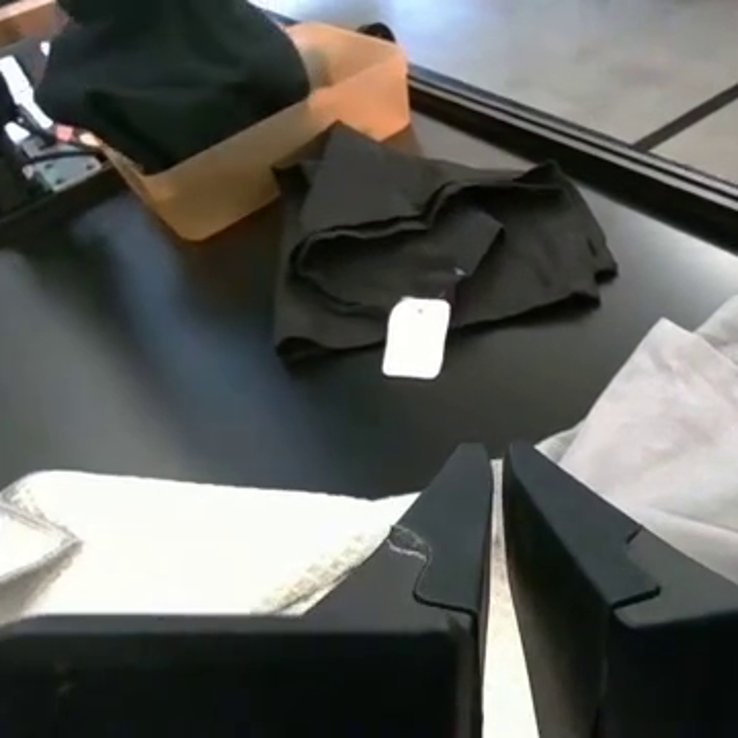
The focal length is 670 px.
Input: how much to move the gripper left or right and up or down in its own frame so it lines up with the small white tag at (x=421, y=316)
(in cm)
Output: left: 2.4 centimetres, down: 5.9 centimetres
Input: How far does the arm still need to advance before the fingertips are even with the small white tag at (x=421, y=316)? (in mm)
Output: around 291 millimetres
